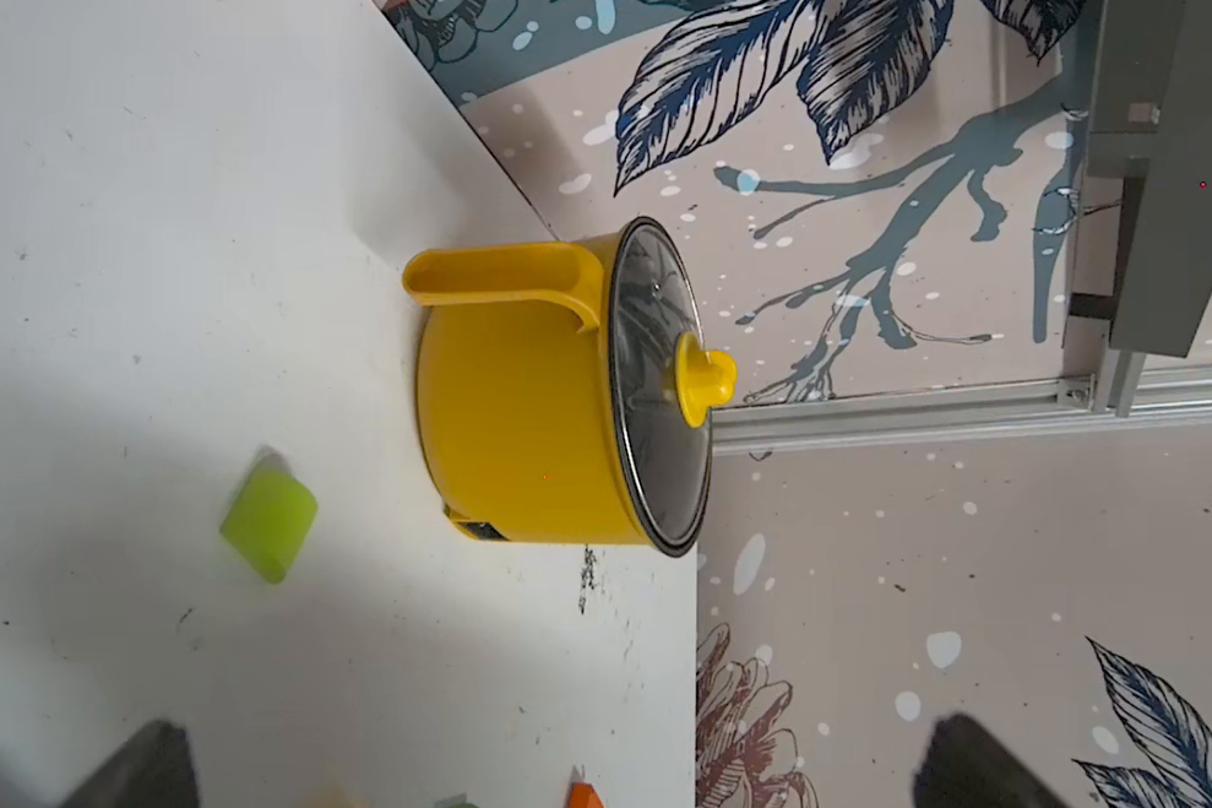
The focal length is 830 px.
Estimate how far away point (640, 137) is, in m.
0.61
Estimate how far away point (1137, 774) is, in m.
0.69
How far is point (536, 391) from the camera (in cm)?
40.8
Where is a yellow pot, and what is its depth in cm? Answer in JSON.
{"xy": [571, 374], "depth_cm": 39.8}
